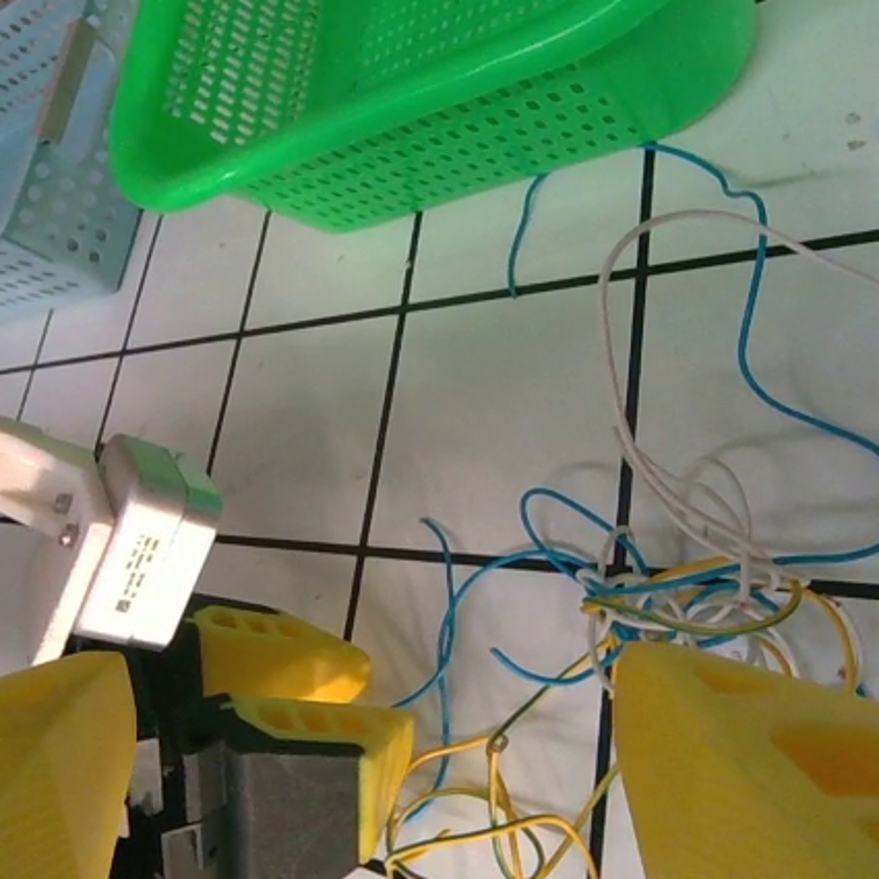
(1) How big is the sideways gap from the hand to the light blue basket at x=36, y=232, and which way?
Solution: left 176mm
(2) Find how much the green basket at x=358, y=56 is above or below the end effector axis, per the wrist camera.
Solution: up 40mm
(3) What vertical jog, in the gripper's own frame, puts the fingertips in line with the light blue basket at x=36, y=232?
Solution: down 49mm
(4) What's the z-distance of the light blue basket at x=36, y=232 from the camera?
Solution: ~445mm
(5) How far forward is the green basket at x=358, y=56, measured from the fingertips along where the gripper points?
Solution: ~374mm
